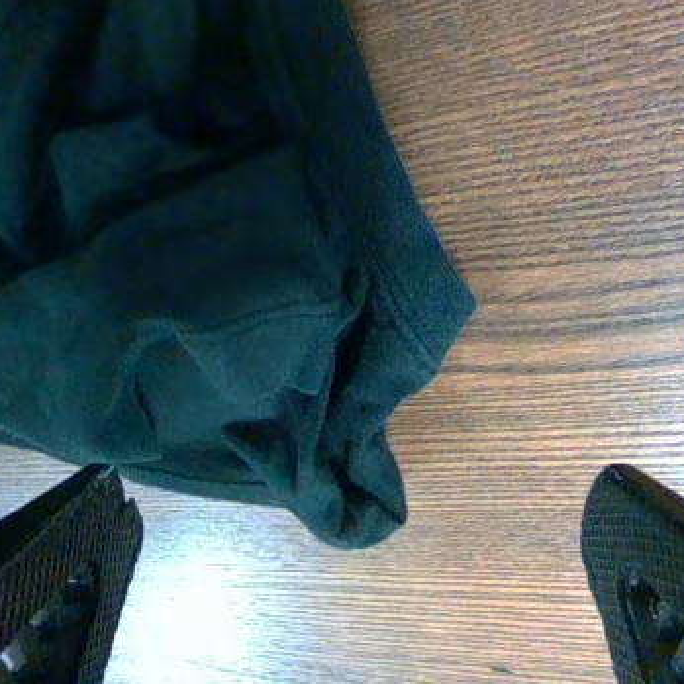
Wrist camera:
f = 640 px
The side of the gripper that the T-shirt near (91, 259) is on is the left.
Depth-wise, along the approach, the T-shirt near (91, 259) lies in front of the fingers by 0.111m.
